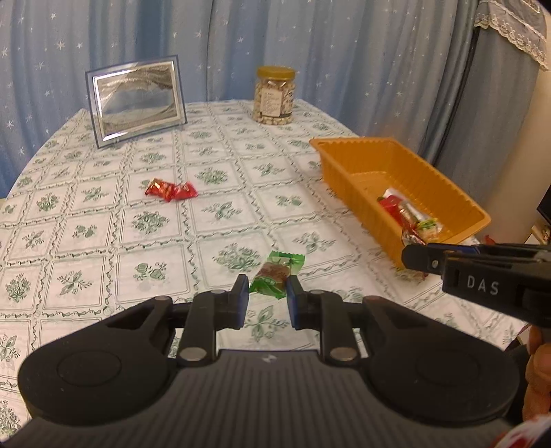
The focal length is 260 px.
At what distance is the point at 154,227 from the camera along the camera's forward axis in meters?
0.313

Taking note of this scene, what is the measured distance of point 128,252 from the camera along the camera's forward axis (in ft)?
0.912

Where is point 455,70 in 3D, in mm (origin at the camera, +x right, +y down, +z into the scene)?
(953, -756, 886)

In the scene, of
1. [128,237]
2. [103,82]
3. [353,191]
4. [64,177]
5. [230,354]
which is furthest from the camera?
[103,82]

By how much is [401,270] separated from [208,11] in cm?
79.9

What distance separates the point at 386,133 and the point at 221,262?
125.8 cm

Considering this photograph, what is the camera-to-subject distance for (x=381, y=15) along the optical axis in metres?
0.668

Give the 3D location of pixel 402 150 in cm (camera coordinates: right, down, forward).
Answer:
(26.5, -13.3, 44.6)

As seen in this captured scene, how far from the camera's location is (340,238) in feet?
1.091

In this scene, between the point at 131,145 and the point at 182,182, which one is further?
the point at 131,145

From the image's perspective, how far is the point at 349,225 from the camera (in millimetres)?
354

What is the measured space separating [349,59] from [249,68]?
414 mm

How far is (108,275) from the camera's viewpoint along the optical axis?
0.814ft

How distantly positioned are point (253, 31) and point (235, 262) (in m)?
0.782

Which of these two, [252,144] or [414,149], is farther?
[414,149]

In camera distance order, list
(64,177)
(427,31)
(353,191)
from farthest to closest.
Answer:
(427,31)
(64,177)
(353,191)

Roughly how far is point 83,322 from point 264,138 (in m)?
0.475

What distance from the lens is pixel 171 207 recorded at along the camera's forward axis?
34.7 centimetres

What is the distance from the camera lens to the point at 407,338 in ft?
0.201

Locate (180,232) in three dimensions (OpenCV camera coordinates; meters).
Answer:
(-0.111, 0.017, 0.313)

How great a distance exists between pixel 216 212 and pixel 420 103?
1.237 meters

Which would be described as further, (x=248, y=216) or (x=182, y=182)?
(x=182, y=182)

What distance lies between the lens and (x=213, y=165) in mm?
433
